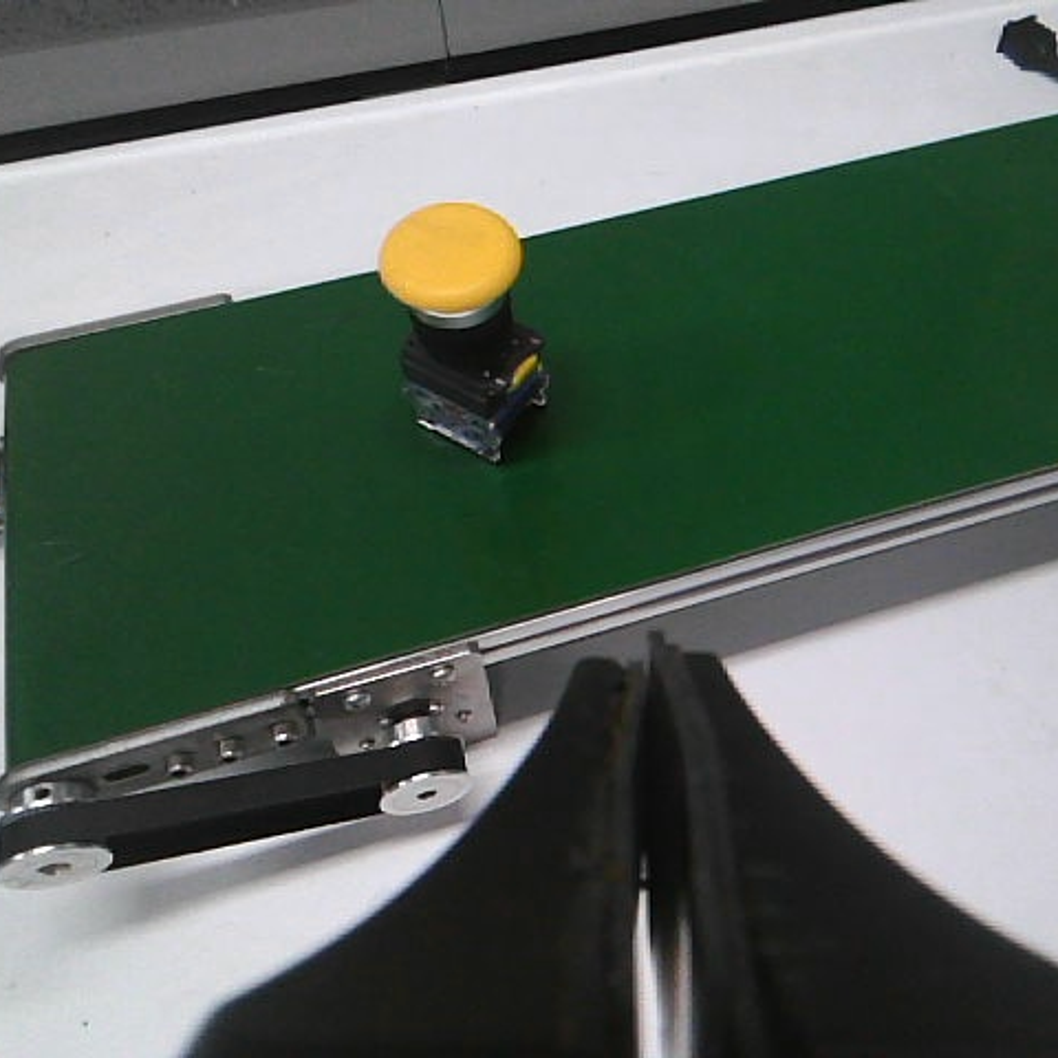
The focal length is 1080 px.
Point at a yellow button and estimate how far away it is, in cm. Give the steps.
Pixel: (450, 258)
Endpoints: (380, 257), (521, 257)
Span in the image = 521 − 380 = 141 px
Physical span ≈ 3.7 cm
Depth = focal length × physical span / span in the image = 1080 × 3.7 / 141 = 28.3 cm
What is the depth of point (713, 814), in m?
0.084
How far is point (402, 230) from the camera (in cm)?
28.9
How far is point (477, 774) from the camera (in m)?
0.355
